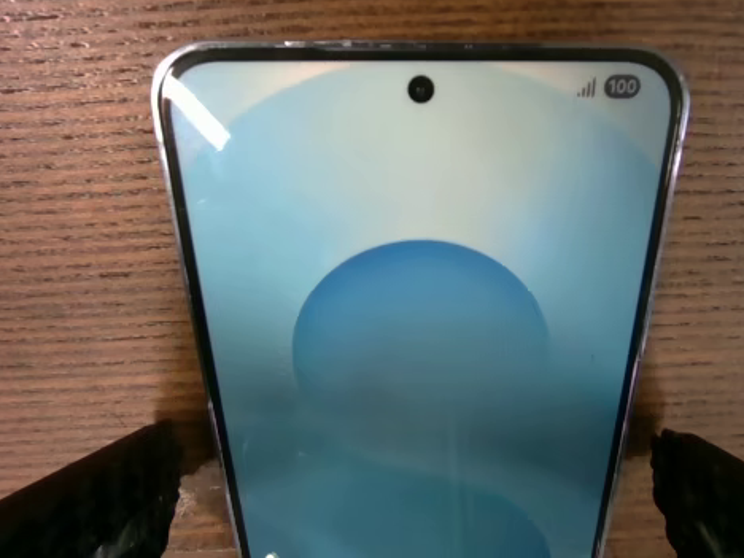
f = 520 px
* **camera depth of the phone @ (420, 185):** 7.6 centimeters
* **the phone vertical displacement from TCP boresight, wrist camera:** Up 5.0 centimeters
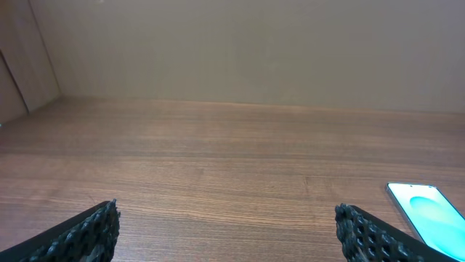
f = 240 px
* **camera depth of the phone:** 29.7 centimeters
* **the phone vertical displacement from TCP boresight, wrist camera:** Down 16.1 centimeters
